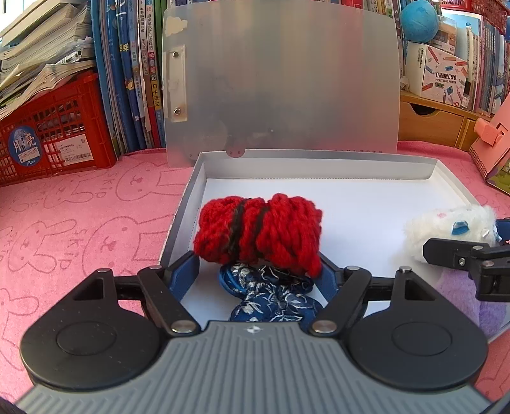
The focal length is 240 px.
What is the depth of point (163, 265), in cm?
13.4
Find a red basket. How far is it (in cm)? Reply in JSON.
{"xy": [57, 132], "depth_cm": 25.4}
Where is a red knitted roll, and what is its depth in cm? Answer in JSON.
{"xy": [279, 230], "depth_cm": 12.0}
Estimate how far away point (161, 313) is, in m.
0.065
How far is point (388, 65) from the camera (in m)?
0.248
